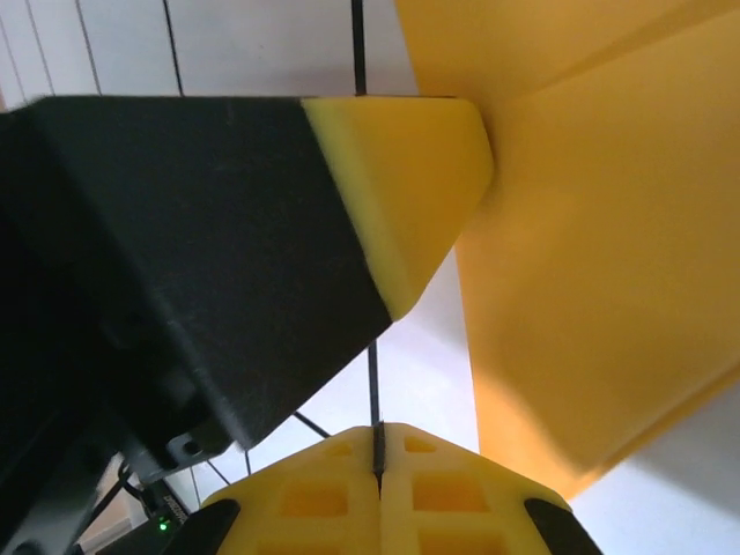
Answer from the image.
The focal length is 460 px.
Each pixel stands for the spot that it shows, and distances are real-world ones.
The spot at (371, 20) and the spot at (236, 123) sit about 61 mm from each other.
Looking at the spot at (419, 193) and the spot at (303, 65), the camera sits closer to the spot at (419, 193).
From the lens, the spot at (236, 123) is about 56 mm away.
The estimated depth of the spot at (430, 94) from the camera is 95 mm.
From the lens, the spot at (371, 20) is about 100 mm away.
